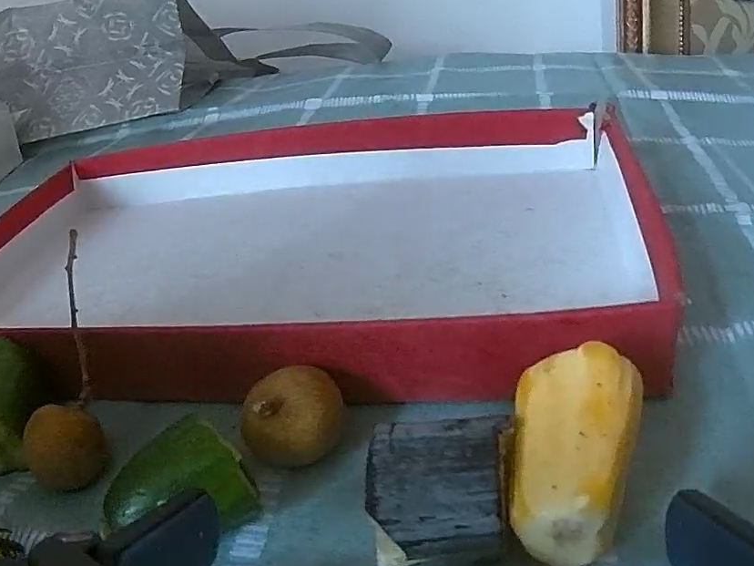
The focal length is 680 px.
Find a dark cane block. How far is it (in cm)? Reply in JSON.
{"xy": [438, 485], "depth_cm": 14.4}
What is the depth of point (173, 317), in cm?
26.1
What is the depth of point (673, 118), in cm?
42.7
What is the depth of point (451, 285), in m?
0.26
